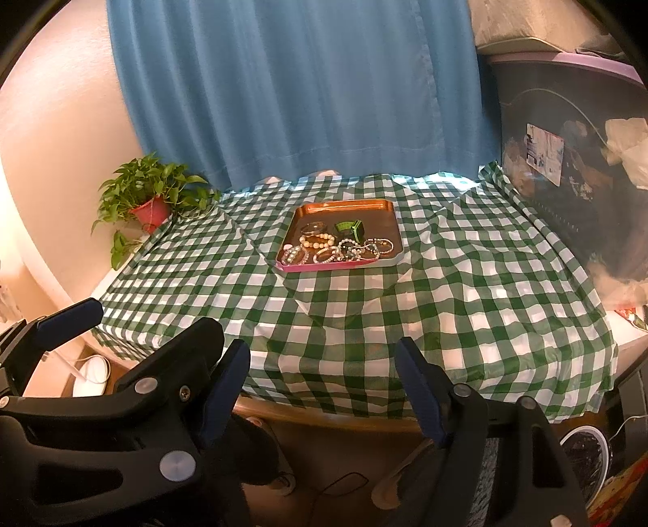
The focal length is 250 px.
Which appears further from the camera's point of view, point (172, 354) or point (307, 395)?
point (307, 395)

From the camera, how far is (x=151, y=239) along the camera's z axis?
0.69 metres

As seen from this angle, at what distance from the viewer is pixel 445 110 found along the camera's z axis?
1.706 ft

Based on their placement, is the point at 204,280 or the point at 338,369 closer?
the point at 338,369

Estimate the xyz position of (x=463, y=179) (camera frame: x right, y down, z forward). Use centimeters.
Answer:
(45.3, -30.9, 66.8)

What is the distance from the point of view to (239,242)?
595 millimetres

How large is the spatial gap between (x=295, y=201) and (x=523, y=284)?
619mm

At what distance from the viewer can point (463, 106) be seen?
1.587 feet

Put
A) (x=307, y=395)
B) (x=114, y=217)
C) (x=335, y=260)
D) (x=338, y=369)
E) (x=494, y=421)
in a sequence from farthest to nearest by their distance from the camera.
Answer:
(x=114, y=217) > (x=335, y=260) > (x=307, y=395) > (x=338, y=369) > (x=494, y=421)

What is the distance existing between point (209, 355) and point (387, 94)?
2.345ft

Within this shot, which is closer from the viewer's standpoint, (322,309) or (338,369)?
(338,369)

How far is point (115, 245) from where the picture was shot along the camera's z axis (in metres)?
0.67

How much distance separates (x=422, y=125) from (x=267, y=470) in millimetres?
967

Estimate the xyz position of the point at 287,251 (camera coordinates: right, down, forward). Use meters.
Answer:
(-0.074, -0.050, 0.518)

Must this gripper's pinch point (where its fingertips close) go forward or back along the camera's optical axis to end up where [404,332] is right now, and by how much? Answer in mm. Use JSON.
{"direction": "forward", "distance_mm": 205}

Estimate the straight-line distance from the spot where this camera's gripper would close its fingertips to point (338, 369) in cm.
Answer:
20.0

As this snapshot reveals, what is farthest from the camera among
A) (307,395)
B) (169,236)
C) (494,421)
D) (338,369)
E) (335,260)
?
(169,236)

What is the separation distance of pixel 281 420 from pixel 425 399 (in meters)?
0.77

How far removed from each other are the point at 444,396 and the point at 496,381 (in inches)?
11.37

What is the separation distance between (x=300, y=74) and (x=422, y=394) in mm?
810

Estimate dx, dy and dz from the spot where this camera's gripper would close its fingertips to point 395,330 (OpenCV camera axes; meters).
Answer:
(0.103, 0.043, 0.211)

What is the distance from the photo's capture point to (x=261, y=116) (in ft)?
2.20

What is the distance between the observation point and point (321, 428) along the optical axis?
68.1 cm

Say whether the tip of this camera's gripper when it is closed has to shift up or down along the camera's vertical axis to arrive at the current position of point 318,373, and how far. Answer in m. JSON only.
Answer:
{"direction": "down", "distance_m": 0.094}

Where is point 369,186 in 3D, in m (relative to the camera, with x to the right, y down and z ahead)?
(0.138, -0.260, 0.690)

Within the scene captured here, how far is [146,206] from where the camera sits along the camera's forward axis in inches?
25.96

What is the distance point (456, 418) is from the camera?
64 millimetres
